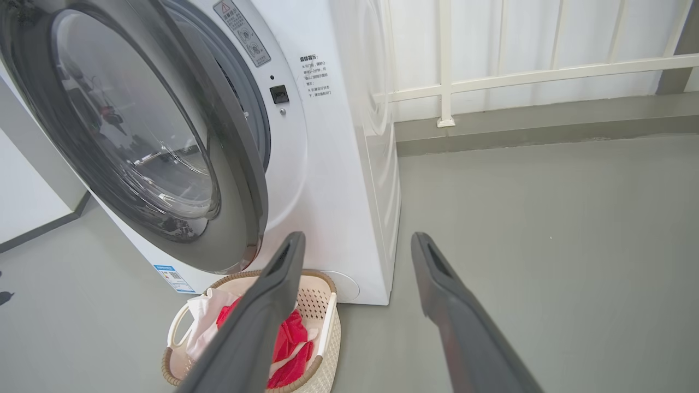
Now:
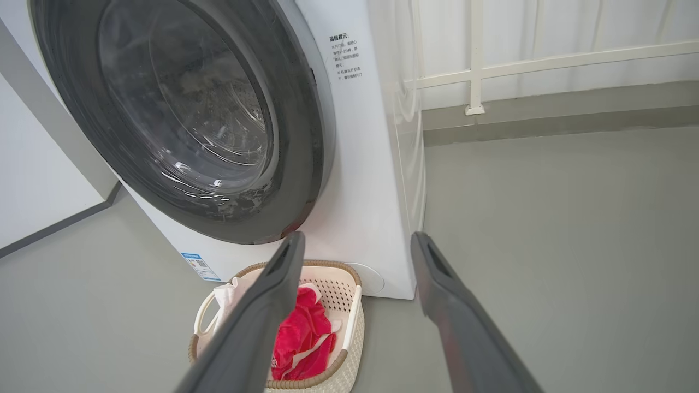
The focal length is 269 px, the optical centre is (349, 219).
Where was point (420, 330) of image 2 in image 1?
[394, 335]
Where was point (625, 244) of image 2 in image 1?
[581, 247]
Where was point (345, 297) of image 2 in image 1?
[321, 305]
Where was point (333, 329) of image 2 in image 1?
[310, 337]
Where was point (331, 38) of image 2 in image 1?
[301, 58]
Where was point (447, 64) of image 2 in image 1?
[419, 78]
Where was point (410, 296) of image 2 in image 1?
[385, 301]
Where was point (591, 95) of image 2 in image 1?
[551, 109]
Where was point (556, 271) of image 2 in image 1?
[520, 273]
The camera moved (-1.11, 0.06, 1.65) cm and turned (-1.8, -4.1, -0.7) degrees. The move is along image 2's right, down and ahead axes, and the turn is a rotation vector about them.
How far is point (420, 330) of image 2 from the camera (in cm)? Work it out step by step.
Match in image 1: (394, 335)
Lens distortion: small
Corrected for the turn = (394, 335) rotated by (1.8, 4.1, 0.7) degrees = (412, 327)
Parallax in x = 412 − 420 = -8 px, too small to triangulate
Depth by eye ≈ 51.6 cm
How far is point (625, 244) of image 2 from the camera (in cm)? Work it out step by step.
Match in image 1: (581, 247)
Lens distortion: too large to triangulate
Depth by eye ≈ 54.4 cm
